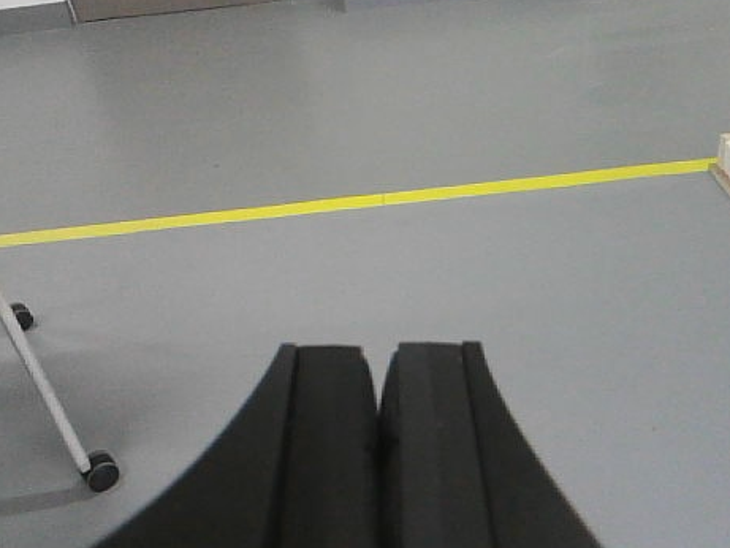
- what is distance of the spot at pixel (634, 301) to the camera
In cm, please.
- I'd estimate 144.5 cm.
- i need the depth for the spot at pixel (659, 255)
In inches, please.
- Depth: 60.8 in.
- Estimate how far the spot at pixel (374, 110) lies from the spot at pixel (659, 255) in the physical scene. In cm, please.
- Close to 100.0 cm.
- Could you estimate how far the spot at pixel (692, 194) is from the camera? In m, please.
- Looks like 1.697 m.
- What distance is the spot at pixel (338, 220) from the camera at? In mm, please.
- I'd say 1798 mm.
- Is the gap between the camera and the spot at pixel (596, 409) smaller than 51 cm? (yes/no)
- No
